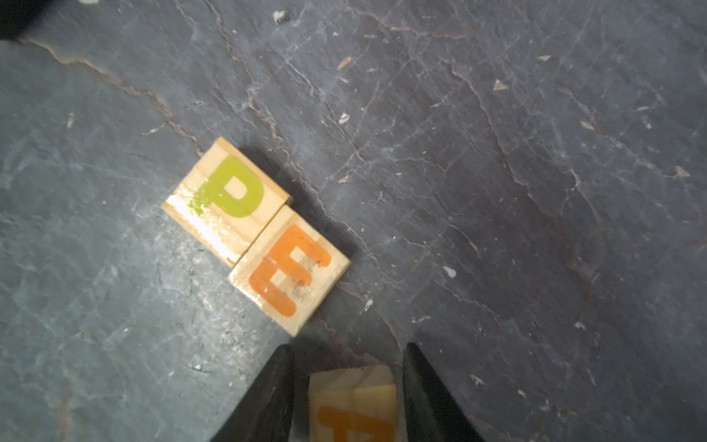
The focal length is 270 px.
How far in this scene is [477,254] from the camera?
0.359 ft

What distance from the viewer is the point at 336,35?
107 millimetres

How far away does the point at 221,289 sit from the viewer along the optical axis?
0.100m

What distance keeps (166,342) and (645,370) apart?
19.1 centimetres

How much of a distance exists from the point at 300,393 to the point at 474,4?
0.539ft

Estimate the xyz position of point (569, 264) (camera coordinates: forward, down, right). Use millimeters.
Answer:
(113, 17, 90)

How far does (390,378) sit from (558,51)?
0.473 feet

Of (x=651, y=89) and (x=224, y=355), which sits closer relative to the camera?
(x=224, y=355)

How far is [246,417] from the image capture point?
65 mm

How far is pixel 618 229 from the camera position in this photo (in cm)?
11.6

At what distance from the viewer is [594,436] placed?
0.111 meters

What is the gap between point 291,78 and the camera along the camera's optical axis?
105 millimetres

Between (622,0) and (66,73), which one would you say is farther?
(622,0)

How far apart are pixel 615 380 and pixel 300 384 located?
0.128 m

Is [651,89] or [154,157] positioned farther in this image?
[651,89]

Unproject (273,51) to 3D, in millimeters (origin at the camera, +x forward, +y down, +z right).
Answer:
(105, -63, -32)

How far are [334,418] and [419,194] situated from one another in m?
0.080

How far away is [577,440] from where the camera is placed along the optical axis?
0.110 m

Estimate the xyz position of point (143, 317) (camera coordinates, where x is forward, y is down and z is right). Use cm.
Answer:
(9.7, 3.3, -7.7)

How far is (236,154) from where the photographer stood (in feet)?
0.290

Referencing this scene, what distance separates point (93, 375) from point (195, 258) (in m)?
0.051
